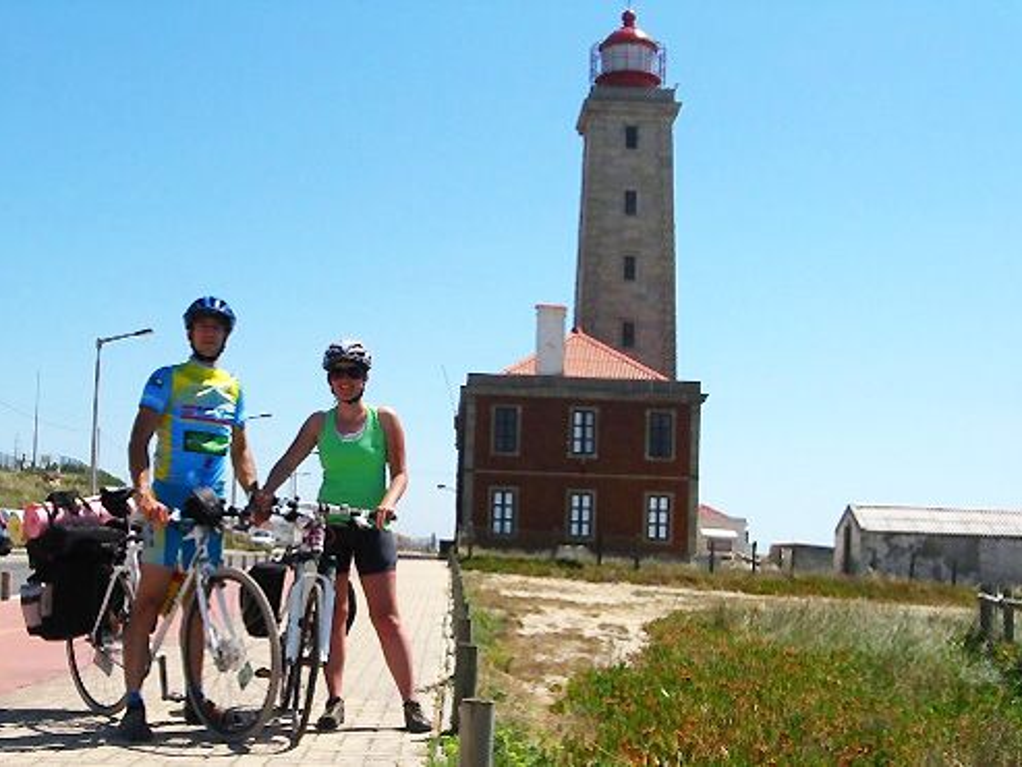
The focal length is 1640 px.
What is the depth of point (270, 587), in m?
8.273
